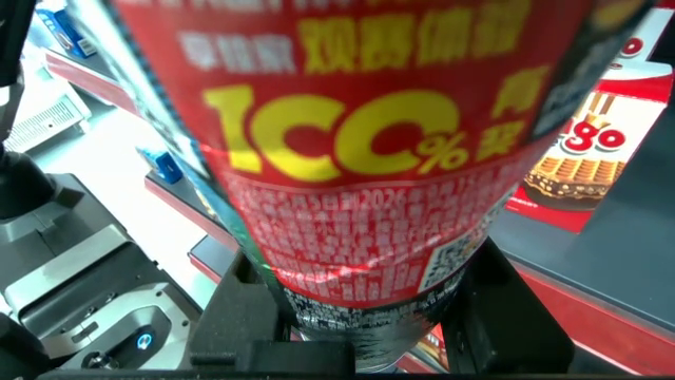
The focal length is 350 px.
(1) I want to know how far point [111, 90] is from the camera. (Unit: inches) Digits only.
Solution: 24.5
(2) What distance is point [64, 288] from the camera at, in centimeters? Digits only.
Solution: 43.5
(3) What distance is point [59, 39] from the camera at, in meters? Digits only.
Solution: 0.714
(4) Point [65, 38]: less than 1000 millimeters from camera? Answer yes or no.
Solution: yes
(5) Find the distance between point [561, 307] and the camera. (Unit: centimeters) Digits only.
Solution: 26.5
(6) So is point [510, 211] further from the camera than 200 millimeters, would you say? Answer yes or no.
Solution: yes
